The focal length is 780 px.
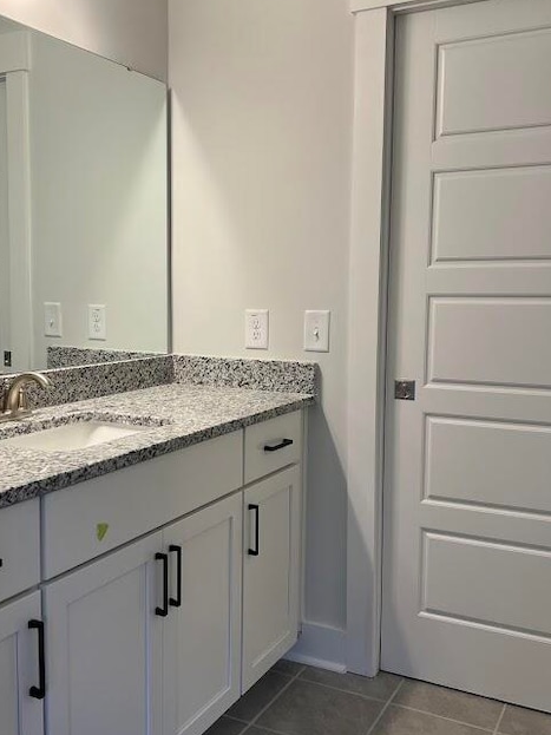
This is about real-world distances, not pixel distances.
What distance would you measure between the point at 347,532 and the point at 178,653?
0.79 metres

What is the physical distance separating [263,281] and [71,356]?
654mm

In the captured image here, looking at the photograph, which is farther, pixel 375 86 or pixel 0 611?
pixel 375 86

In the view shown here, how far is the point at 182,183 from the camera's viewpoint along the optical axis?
2.59 meters

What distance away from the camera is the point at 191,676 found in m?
1.85

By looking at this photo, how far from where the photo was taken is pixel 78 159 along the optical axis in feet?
7.43

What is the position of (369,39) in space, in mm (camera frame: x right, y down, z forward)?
(269, -938, 2244)

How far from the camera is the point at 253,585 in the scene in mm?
2136

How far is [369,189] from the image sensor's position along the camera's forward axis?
2285mm

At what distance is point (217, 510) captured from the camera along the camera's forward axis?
6.32 feet

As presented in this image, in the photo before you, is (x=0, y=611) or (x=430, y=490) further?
(x=430, y=490)

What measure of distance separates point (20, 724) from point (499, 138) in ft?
6.08

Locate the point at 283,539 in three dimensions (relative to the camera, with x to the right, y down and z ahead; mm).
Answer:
(24, 513, 2315)

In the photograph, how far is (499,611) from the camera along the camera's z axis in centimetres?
230

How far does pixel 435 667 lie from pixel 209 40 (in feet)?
6.89

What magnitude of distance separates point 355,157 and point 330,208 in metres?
0.16

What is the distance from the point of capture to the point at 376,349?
2.32 metres

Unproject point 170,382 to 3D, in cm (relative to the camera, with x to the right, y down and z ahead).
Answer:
(-36, 5, 264)

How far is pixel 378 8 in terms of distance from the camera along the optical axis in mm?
2224

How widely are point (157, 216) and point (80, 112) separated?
1.45 ft
